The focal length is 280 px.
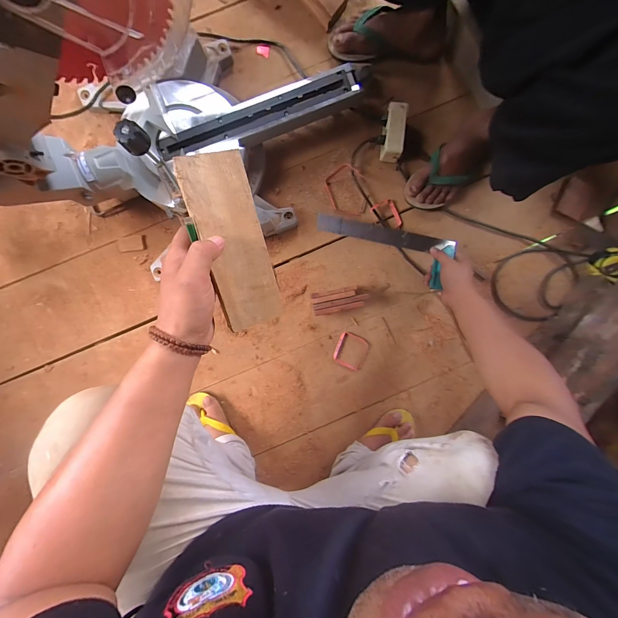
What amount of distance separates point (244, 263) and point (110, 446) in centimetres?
19.9

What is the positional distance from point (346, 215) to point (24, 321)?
77.6cm

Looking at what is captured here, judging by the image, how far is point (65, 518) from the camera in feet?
0.716

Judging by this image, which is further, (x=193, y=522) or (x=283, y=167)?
(x=283, y=167)

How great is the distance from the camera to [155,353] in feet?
0.831

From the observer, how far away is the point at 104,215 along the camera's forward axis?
2.121 ft

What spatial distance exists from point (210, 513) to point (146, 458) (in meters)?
0.154

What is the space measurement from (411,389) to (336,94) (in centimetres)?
67.2

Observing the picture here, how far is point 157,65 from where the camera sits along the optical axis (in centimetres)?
39.3

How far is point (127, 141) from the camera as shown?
36.8 cm

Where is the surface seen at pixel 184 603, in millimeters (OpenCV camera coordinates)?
(-87, 205, 196)

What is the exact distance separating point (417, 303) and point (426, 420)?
28.2cm

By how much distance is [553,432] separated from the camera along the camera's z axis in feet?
0.951

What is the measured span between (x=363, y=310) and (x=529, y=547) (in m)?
0.494

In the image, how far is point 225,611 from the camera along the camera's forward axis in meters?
0.179

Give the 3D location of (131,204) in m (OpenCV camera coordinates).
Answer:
(-0.391, -0.229, 0.618)

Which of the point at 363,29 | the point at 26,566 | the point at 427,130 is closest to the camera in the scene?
the point at 26,566

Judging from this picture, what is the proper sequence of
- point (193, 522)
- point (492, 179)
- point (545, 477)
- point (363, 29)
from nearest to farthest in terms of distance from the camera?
point (545, 477) → point (193, 522) → point (492, 179) → point (363, 29)

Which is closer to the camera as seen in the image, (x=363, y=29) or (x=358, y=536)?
(x=358, y=536)

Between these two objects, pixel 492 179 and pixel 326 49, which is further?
pixel 326 49

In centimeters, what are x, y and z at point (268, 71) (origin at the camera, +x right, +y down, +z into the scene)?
(-9.5, -55.4, 65.4)

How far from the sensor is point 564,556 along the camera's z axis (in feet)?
0.592

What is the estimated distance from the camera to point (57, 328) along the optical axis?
2.110ft
